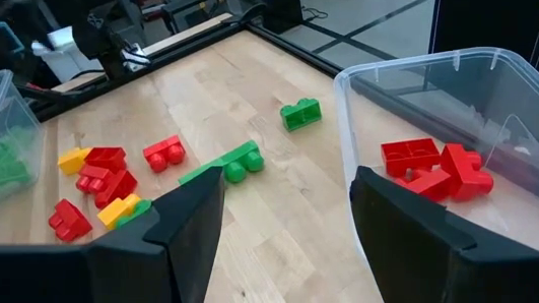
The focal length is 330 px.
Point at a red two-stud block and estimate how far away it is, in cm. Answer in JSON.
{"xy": [471, 181], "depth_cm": 35.9}
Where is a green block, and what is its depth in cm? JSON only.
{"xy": [301, 114], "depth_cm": 54.3}
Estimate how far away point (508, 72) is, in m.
0.33
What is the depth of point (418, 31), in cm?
240.0
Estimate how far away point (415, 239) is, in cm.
7.0
